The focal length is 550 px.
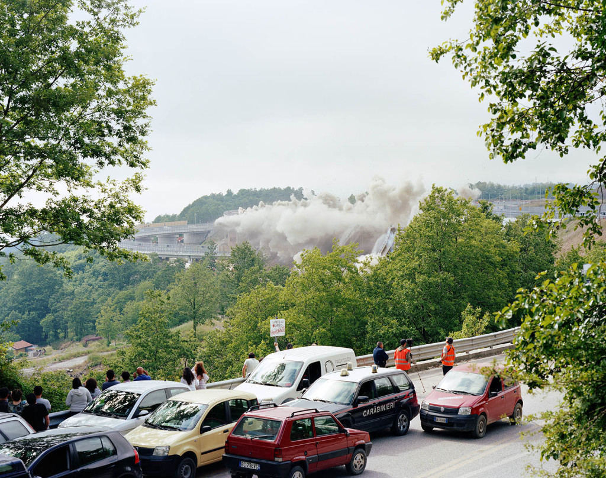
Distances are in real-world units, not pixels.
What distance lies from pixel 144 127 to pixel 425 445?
13.9 m

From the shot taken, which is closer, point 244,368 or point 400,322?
point 244,368

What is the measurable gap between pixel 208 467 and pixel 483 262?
33702mm

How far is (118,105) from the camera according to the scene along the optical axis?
744 inches

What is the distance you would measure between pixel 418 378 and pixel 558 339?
1640 centimetres

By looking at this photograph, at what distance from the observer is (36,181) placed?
18203mm

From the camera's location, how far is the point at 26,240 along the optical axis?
1811cm

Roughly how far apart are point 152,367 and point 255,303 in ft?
37.3

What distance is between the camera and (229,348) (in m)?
53.8

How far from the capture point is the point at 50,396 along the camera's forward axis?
57.2 ft

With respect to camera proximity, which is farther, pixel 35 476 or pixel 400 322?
pixel 400 322

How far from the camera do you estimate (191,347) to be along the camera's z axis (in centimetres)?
5703

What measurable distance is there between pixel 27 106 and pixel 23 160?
171 cm

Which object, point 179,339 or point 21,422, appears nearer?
point 21,422

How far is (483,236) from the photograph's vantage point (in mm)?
43656

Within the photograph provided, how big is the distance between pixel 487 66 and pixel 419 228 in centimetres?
3359

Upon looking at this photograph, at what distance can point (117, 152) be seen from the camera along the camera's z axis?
1884cm

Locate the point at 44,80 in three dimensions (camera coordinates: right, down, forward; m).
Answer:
(-8.12, -4.97, 17.14)

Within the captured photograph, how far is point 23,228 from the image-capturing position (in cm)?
1786

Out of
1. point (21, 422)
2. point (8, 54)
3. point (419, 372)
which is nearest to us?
point (21, 422)

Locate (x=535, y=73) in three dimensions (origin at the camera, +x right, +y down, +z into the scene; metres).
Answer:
(3.24, -2.32, 7.62)

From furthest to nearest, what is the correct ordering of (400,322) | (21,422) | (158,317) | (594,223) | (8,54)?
(158,317)
(400,322)
(8,54)
(21,422)
(594,223)

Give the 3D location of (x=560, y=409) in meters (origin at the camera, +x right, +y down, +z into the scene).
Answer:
(2.93, 1.93, 6.20)
